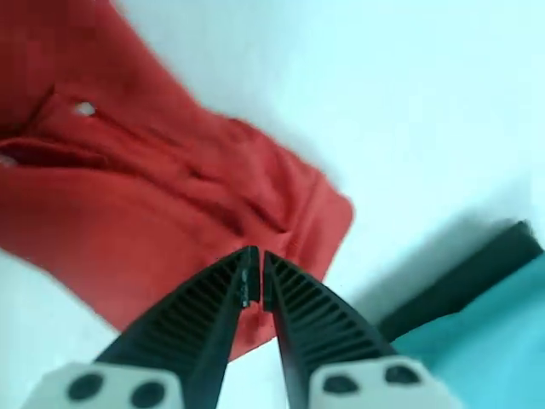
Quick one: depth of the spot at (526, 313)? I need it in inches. 6.3
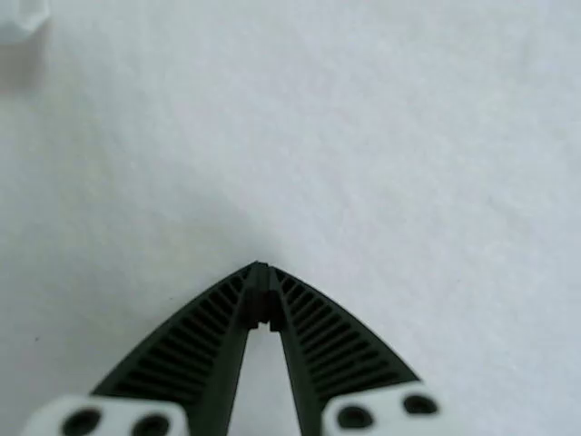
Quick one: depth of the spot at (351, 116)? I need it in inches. 4.5
